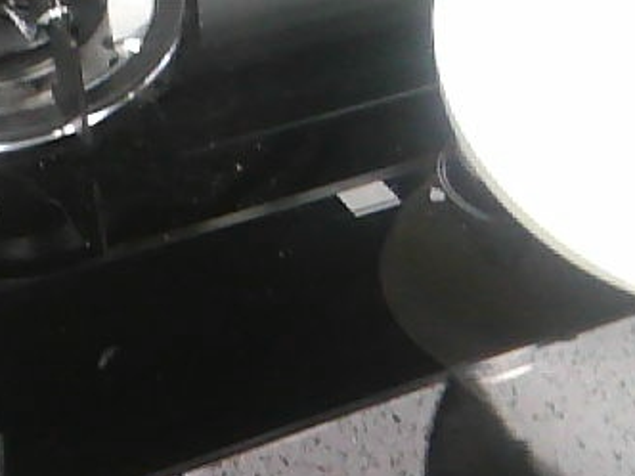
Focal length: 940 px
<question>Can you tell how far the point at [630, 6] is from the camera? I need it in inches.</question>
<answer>13.8 inches</answer>
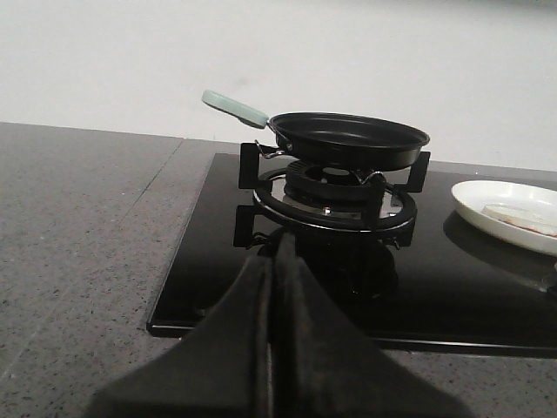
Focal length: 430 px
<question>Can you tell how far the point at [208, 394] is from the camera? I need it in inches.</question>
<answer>2.3 inches</answer>
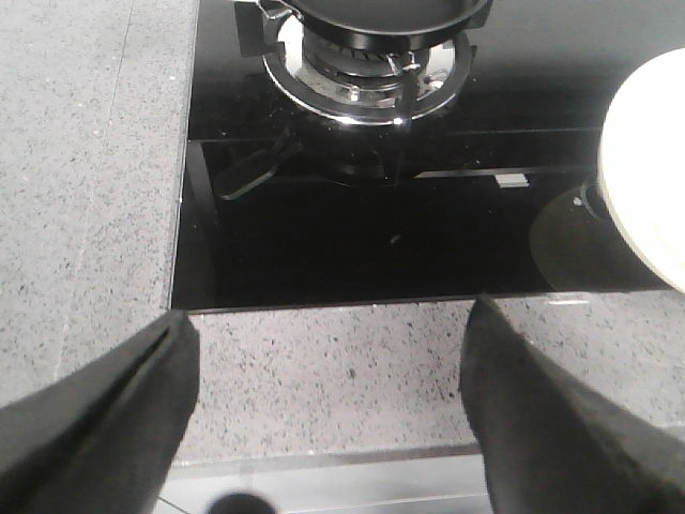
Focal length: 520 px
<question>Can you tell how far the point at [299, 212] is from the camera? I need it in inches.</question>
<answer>14.4 inches</answer>
